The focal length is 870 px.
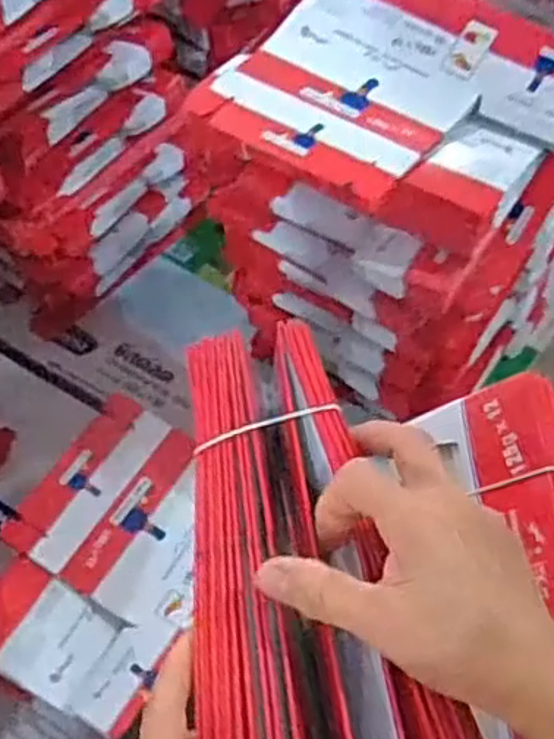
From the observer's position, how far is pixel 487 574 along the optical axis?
1.138 feet

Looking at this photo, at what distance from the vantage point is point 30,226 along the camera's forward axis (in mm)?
1161

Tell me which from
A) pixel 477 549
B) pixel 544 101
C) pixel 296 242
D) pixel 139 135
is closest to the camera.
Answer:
pixel 477 549

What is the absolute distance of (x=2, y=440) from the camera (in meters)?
1.216

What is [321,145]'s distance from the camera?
89.1 cm

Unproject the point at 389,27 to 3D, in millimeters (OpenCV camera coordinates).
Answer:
(121, -365, 971)

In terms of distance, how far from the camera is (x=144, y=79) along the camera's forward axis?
3.978ft

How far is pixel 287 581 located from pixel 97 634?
67.7 centimetres

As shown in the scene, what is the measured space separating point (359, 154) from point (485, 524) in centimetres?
60.9

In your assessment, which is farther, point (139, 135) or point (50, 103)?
point (139, 135)

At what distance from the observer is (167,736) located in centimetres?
35.2

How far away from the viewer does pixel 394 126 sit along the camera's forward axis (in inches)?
35.62

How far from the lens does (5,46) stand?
3.329 ft

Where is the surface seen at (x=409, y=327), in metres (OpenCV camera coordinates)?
(0.146, -0.044, 0.962)

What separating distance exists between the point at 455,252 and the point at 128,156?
22.44 inches

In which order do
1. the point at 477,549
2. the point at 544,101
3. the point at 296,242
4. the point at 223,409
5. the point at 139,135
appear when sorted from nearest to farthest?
the point at 477,549
the point at 223,409
the point at 544,101
the point at 296,242
the point at 139,135

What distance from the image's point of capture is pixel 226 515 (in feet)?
1.337

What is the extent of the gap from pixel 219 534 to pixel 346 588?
0.076 m

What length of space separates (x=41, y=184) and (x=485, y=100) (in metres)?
0.557

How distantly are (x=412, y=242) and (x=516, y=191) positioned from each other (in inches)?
5.09

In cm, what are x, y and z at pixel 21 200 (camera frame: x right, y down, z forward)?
(-32.4, -21.1, 113.4)

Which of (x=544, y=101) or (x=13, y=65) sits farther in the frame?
(x=13, y=65)

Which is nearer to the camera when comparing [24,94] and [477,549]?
[477,549]
